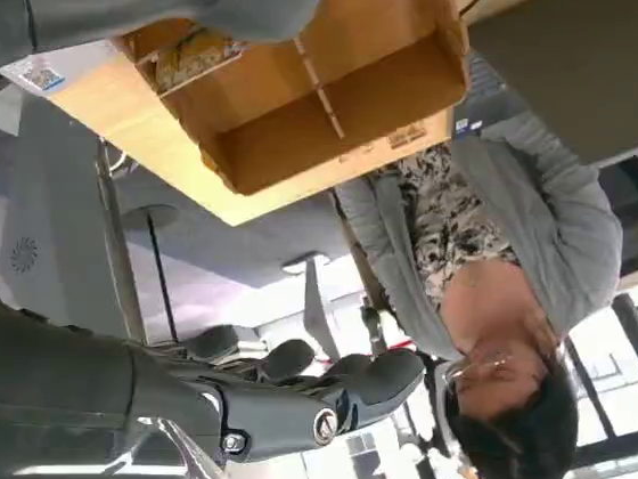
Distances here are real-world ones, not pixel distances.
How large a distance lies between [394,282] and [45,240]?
866 millimetres

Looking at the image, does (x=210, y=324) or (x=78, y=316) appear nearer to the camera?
(x=78, y=316)

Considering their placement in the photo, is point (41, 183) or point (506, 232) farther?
point (41, 183)

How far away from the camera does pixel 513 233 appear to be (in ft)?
2.977

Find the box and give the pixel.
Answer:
[329, 110]

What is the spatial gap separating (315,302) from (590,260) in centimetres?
295.8

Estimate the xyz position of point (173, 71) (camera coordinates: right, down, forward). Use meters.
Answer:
(-0.083, -0.096, 0.276)

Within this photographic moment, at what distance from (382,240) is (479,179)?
218 millimetres

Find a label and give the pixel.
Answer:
(41, 75)

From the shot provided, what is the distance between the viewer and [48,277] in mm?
1169

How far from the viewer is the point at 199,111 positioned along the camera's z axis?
380 mm

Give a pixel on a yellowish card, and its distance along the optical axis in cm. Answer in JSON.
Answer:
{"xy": [190, 50], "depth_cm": 27.5}

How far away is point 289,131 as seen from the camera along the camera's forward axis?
0.394m

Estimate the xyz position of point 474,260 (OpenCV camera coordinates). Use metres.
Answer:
(0.284, 0.039, 0.932)

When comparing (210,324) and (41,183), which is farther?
(210,324)

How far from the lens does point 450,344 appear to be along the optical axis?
98.6 centimetres

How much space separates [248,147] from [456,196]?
662 mm

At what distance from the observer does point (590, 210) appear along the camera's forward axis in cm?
87.1

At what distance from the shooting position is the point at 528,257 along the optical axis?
897mm

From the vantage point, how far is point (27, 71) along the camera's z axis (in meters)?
0.337
